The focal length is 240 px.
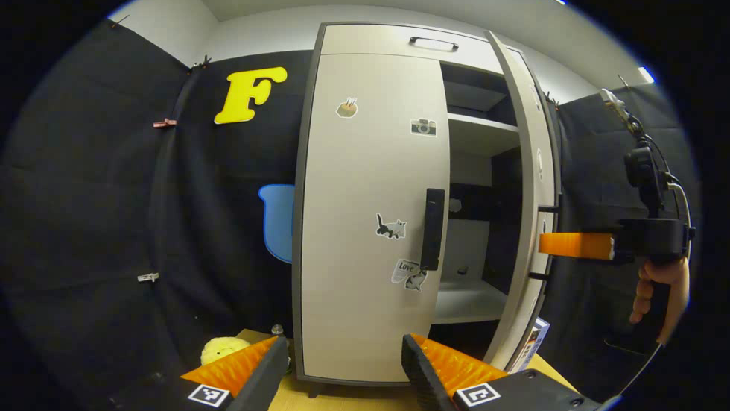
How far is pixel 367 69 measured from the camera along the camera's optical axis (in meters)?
0.415

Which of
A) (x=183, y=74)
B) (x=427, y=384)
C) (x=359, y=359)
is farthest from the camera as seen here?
(x=183, y=74)

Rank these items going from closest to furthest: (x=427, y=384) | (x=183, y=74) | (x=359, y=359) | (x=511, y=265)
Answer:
(x=427, y=384) < (x=359, y=359) < (x=511, y=265) < (x=183, y=74)

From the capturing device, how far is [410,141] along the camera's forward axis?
1.327ft

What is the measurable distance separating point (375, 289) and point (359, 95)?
0.409m

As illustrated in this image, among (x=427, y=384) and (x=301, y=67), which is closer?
(x=427, y=384)

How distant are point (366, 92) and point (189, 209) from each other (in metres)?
0.821

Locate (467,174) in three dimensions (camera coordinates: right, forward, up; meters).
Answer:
(0.319, 0.691, 0.115)

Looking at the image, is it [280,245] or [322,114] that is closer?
[322,114]

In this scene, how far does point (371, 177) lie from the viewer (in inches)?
15.98

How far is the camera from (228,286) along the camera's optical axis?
2.555 ft

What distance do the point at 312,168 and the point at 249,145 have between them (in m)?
0.543

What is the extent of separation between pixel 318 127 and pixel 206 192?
642 mm

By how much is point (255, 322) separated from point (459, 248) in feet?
2.775

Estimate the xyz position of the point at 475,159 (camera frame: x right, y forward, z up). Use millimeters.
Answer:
(352, 690, 172)

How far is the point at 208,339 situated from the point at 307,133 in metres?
1.085

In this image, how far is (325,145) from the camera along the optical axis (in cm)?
41.2

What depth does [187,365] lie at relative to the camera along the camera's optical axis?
2.034 ft

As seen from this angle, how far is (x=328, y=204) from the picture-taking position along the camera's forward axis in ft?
1.339

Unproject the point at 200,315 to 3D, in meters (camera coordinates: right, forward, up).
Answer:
(-0.711, 0.742, -0.528)

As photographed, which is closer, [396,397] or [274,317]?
[396,397]

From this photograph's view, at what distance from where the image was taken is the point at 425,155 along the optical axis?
0.402 metres

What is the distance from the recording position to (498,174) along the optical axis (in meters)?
0.636
